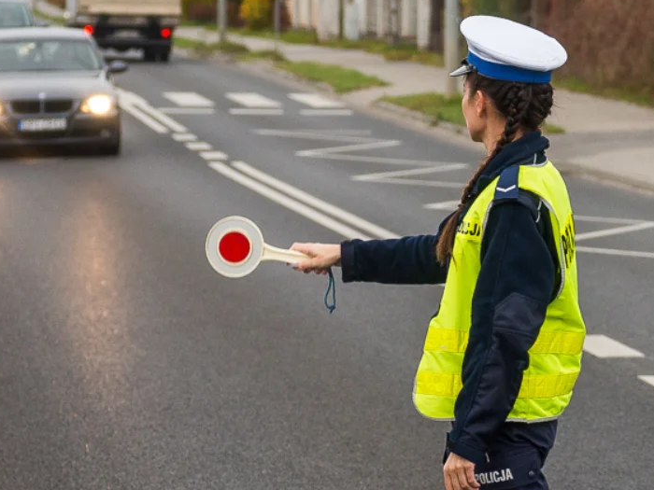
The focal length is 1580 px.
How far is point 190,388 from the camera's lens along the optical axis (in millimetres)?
8398

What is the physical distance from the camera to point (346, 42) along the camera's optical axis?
46595 millimetres

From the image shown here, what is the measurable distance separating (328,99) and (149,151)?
9.72 meters

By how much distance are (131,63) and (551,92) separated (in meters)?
37.2

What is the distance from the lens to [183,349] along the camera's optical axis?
9.37m

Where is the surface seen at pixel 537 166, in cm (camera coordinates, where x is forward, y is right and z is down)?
(373, 50, -18)

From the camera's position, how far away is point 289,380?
8.61m

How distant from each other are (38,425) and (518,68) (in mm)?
4619

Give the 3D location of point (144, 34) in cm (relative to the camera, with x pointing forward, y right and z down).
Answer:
(4054, -471, -544)

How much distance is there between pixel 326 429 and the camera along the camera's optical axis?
7.56m

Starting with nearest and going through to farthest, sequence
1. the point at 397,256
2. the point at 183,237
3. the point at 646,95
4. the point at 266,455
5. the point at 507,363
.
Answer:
the point at 507,363
the point at 397,256
the point at 266,455
the point at 183,237
the point at 646,95

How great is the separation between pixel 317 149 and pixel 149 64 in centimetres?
1836

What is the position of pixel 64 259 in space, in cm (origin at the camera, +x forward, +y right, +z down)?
(1257, -210, 12)

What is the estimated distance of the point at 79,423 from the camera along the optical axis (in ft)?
25.3

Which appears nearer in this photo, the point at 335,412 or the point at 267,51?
the point at 335,412

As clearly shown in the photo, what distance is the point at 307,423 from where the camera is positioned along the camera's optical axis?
25.2 feet

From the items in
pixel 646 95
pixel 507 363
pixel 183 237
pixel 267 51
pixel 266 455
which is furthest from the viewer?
pixel 267 51

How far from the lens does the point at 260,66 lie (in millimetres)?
38112

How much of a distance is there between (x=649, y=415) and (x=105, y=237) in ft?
22.7

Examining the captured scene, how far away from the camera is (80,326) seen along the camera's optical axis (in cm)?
1004

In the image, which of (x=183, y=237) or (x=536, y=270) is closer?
(x=536, y=270)

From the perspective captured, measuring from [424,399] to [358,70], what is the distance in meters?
32.1

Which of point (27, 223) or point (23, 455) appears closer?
point (23, 455)
